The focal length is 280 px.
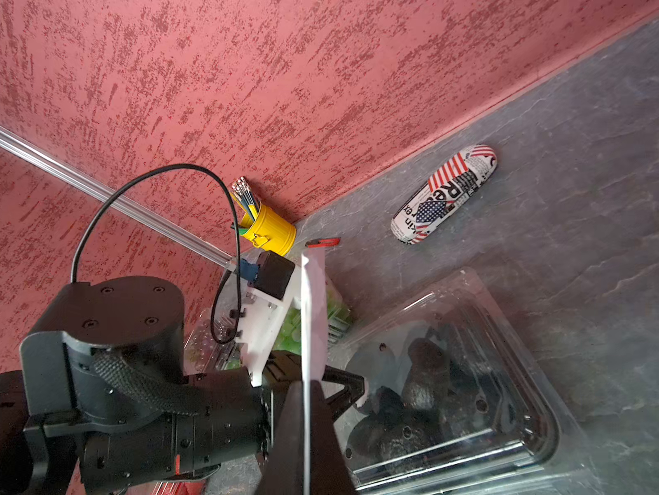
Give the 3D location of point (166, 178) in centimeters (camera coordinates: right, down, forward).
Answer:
(-43.2, -17.1, 68.7)

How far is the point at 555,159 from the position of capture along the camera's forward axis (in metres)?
0.35

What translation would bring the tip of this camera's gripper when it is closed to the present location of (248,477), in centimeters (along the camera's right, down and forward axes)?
(-12.5, 30.1, 35.3)

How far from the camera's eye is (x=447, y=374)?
0.25m

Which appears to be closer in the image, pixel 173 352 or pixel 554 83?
pixel 173 352

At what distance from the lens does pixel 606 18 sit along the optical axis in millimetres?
378

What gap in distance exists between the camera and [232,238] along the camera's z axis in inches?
35.13

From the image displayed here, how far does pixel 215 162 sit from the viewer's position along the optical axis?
2.036 feet

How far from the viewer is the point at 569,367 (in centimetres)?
26.5

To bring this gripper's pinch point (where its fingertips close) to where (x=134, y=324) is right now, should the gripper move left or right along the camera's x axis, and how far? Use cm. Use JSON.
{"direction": "left", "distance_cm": 9.2}

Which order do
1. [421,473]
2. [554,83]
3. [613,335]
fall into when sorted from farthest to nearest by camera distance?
[554,83] → [613,335] → [421,473]

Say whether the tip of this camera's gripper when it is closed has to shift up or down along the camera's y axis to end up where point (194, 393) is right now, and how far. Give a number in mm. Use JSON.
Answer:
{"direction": "down", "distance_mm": 38}

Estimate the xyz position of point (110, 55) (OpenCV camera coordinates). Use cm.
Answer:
(-38.6, -31.5, 44.2)

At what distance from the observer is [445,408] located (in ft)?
0.77

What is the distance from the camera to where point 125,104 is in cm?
51.8

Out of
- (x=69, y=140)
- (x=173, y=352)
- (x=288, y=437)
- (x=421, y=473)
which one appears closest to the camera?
(x=288, y=437)

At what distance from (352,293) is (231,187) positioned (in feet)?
1.39

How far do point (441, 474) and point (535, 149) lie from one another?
1.166 ft

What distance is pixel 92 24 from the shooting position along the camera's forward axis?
404mm

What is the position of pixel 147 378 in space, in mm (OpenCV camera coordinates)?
(-94, 63, 134)

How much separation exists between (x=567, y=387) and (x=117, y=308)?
1.134ft

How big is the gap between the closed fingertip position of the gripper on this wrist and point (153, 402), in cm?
9.9

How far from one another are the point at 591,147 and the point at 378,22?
0.963 feet

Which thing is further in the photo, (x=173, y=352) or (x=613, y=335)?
(x=613, y=335)

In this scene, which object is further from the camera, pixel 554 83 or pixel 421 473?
pixel 554 83

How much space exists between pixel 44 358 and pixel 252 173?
0.56 metres

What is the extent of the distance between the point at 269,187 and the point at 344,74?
311mm
